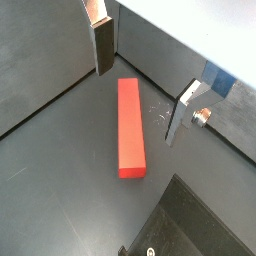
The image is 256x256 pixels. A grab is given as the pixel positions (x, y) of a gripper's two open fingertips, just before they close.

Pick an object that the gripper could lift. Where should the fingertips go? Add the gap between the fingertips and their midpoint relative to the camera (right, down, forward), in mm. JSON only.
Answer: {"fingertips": [[112, 126], [146, 125]], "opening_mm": 62, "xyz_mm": [9, -5, 287]}

